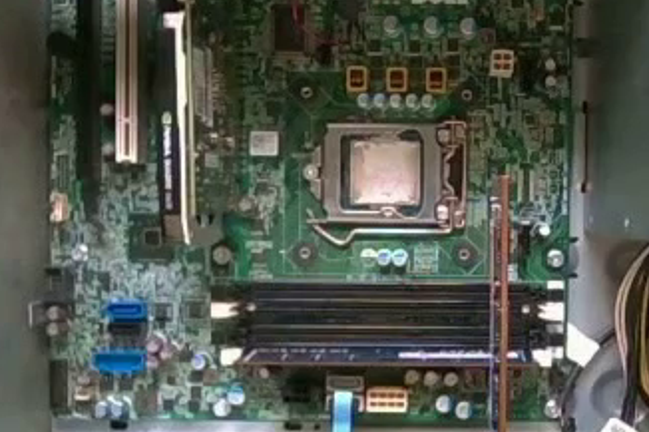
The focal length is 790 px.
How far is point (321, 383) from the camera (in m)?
0.372
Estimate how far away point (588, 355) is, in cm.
37.8
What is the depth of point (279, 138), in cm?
36.8
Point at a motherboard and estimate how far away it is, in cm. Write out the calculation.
Location: (289, 116)
Edge pixels: (49, 146), (567, 155)
Size in the image = √((567 − 49)² + (155 − 146)²) = 518 px
True size ≈ 24.2 cm
Distance = focal length × true size / size in the image = 790 × 24.2 / 518 = 36.9 cm
